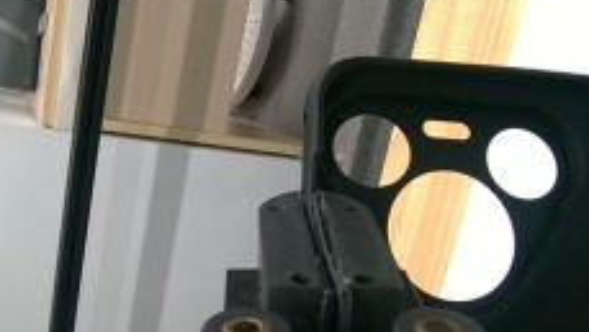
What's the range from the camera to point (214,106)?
around 4.4 ft
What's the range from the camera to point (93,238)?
around 4.0 ft
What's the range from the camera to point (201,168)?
around 4.3 ft
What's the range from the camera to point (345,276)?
around 0.3 ft
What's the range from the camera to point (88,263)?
around 4.0 ft
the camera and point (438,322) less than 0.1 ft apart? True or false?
false
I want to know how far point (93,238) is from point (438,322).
around 4.1 ft
